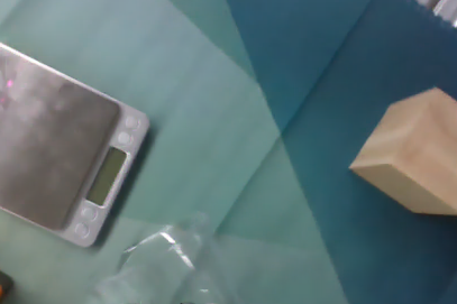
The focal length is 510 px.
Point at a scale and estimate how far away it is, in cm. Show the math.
Position in the image: (43, 138)
Edges: (7, 211), (72, 78)
Size in the image = √((72 − 7)² + (211 − 78)²) = 148 px
True size ≈ 10.3 cm
Distance from the camera = focal length × true size / size in the image = 510 × 10.3 / 148 = 35.5 cm
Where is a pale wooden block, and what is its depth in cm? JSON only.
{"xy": [431, 150], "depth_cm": 32.1}
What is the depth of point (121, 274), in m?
0.364
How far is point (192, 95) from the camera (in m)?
0.375
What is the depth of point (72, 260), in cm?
36.3
